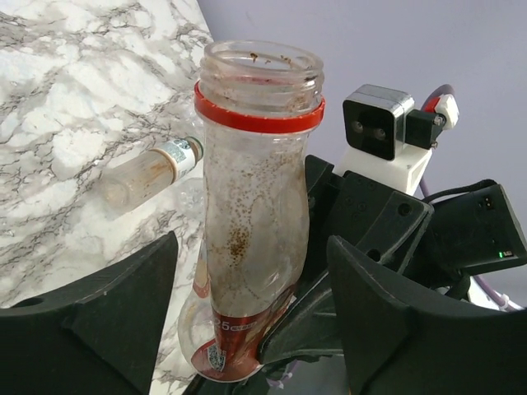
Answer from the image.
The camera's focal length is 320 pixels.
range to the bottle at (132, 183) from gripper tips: 26.7 cm
